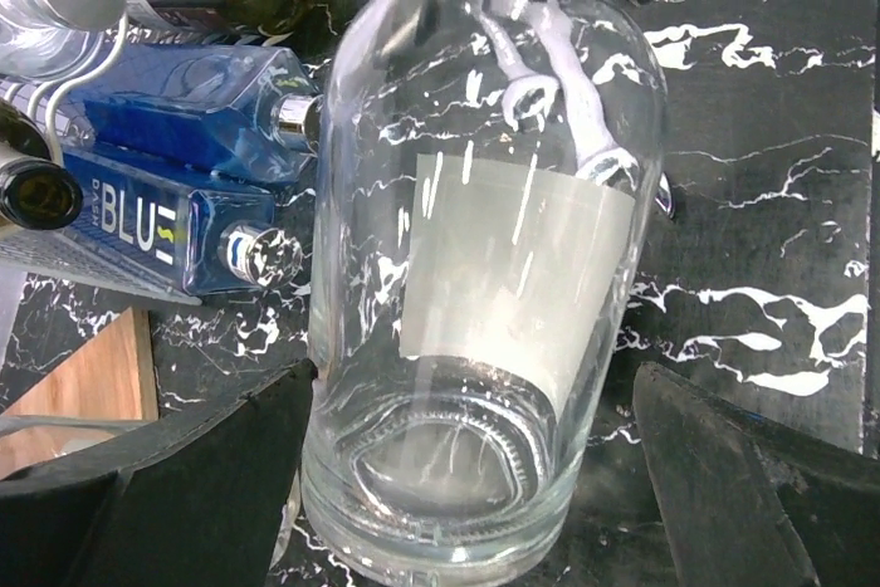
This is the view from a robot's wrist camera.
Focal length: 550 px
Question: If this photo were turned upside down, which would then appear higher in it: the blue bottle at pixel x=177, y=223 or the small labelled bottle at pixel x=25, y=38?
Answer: The blue bottle.

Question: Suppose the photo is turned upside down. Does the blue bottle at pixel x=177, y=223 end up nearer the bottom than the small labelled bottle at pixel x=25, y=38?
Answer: No.

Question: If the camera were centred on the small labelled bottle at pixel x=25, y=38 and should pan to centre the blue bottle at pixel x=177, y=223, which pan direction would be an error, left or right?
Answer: Left.

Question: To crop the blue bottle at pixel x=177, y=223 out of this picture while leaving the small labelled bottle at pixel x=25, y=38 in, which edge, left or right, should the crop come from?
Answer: Right.

